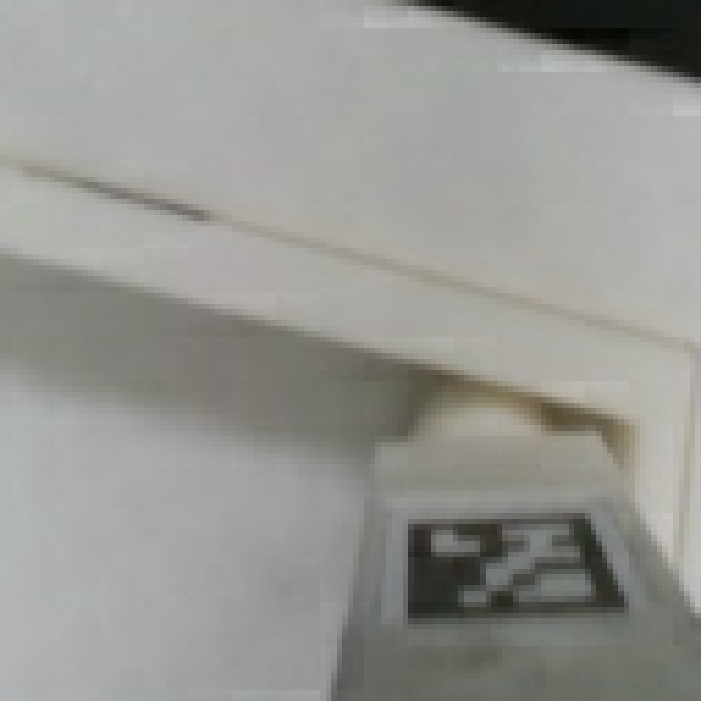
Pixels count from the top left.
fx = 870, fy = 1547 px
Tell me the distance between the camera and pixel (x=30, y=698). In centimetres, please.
15.7 cm
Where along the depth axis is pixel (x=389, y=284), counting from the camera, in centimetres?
12.0 cm
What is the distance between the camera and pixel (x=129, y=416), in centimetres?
15.2 cm
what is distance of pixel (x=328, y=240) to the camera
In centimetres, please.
12.1 cm
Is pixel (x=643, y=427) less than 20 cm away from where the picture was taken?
yes
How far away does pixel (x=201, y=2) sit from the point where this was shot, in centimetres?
12.1 cm
